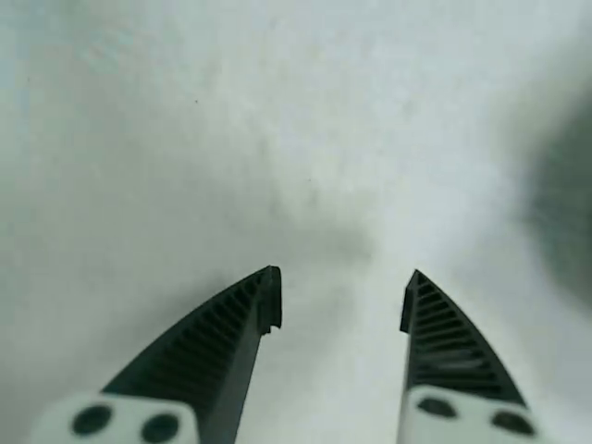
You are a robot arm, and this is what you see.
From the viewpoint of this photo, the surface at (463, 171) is one hundred forty-three millimetres away.
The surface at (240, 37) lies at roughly one hundred thirty-eight millimetres from the camera.
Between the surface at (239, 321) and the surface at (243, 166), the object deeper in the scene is the surface at (243, 166).
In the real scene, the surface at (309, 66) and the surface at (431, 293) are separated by eighty-three millimetres, point to point.
